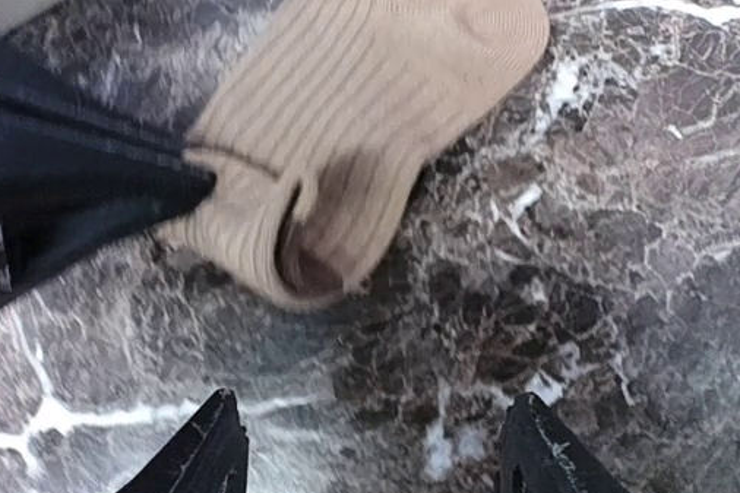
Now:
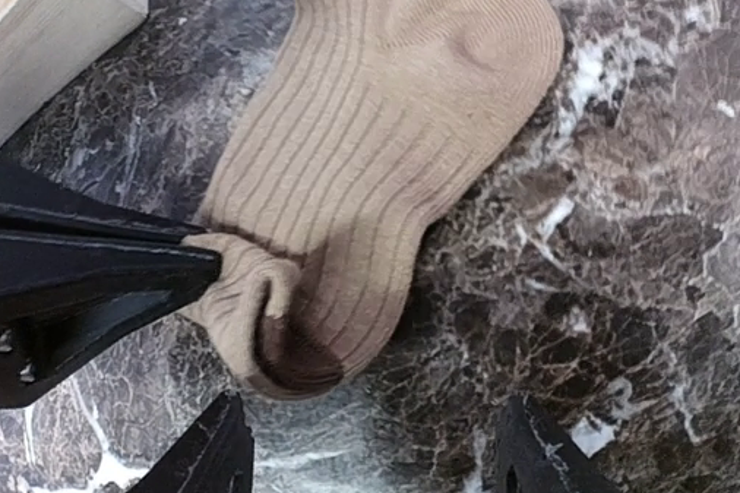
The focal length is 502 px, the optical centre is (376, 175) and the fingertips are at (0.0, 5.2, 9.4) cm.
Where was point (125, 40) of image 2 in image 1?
out of view
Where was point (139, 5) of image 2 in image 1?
out of view
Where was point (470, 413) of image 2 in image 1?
[437, 366]
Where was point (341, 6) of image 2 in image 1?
out of view
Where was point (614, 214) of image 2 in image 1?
[575, 204]
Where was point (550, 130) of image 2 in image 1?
[527, 126]
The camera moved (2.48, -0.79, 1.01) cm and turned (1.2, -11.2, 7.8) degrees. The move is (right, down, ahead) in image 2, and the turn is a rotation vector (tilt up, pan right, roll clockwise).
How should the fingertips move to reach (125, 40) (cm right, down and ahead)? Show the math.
Same point in image 1: out of view, so can't triangulate
Estimated depth ≈ 20.6 cm
Right of the camera ≈ -11.6 cm
Down from the camera ≈ -6.2 cm
Offset = (right, down, depth) - fingertips = (-11.6, -6.2, 20.6) - (0.0, 5.2, 9.4) = (-11.6, -11.4, 11.2) cm
Would the fingertips close on that exact spot? no
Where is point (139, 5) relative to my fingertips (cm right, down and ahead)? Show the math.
Same point in image 1: out of view, so can't triangulate
Estimated depth ≈ 19.8 cm
Right of the camera ≈ -10.5 cm
Down from the camera ≈ -7.6 cm
Offset = (right, down, depth) - fingertips = (-10.5, -7.6, 19.8) - (0.0, 5.2, 9.4) = (-10.5, -12.8, 10.4) cm
Would the fingertips close on that exact spot? no
